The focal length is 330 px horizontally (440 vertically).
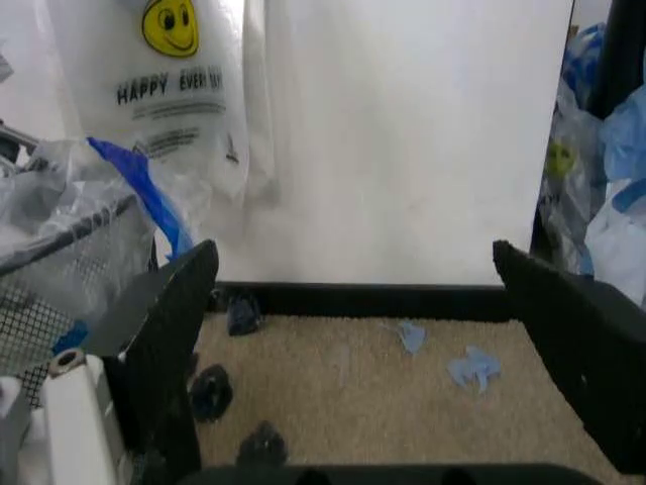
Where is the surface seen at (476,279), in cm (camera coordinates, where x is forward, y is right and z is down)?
(53.5, 25.8, 4.1)

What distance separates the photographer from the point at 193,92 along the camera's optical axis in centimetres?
47.0

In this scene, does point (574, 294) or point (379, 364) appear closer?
point (574, 294)

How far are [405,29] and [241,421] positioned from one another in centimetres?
45.6

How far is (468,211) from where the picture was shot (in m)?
0.50

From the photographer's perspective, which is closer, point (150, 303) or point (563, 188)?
point (150, 303)

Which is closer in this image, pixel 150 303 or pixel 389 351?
pixel 150 303

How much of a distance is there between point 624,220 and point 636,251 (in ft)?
0.12

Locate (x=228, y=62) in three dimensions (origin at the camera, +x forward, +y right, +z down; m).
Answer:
(0.365, -0.102, -0.154)

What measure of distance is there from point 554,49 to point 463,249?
232 millimetres

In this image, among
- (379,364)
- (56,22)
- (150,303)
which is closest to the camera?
(150,303)

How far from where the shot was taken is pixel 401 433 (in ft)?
1.38

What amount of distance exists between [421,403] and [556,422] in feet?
0.55

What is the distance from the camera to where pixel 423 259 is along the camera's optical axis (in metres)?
0.54

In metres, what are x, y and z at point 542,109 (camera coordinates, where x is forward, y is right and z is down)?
(0.442, 0.304, -0.139)

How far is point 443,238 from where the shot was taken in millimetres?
521

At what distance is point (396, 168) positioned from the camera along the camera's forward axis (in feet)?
1.63

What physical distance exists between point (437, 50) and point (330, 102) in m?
0.15

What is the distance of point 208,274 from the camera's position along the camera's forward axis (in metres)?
0.11

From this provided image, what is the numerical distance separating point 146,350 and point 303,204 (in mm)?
463

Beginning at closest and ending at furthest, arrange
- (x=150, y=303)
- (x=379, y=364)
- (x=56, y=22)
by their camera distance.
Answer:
1. (x=150, y=303)
2. (x=56, y=22)
3. (x=379, y=364)

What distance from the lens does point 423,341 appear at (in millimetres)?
528

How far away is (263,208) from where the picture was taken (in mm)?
545
